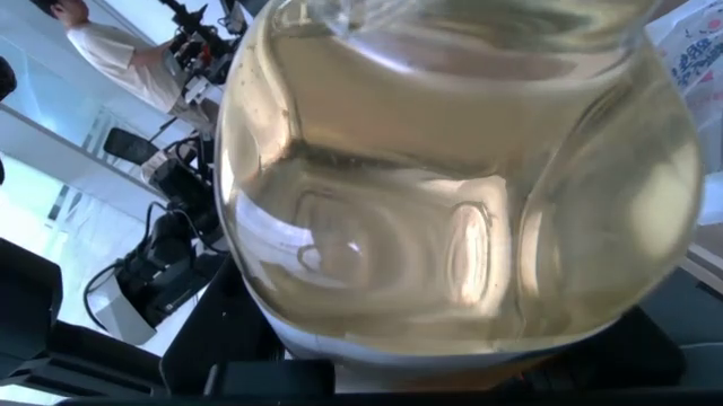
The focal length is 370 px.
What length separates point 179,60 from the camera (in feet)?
5.780

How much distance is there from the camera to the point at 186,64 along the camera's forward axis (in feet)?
5.894

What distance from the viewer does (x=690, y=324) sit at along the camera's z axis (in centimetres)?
93.7

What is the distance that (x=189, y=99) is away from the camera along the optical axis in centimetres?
186.9

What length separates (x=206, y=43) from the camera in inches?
68.47

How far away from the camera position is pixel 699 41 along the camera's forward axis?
507 mm

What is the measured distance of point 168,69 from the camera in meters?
1.736
